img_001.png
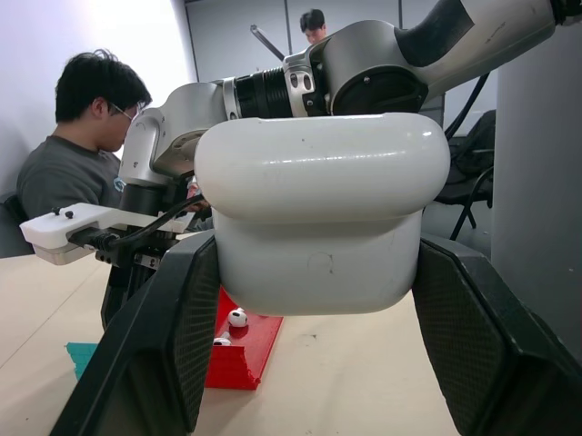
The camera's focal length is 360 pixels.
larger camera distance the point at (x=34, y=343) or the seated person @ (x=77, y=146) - The seated person @ (x=77, y=146)
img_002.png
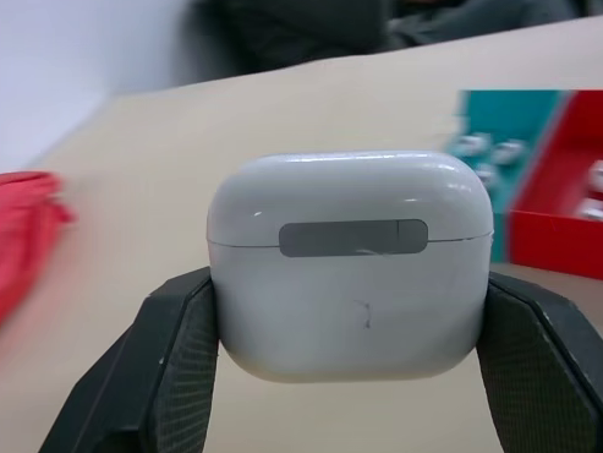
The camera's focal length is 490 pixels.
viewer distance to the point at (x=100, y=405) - 60 millimetres
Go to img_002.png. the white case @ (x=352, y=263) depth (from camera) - 86 millimetres
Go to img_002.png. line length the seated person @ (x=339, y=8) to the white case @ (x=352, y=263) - 885 millimetres
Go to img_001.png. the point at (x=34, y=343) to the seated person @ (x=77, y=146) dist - 683 millimetres
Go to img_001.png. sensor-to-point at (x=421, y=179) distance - 73 millimetres
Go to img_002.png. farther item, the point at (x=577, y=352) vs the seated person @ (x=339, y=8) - The seated person @ (x=339, y=8)
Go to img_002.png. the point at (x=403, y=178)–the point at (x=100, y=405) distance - 58 millimetres
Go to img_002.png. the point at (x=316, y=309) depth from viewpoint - 88 millimetres
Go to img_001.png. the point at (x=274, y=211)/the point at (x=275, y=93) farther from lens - The point at (x=275, y=93)
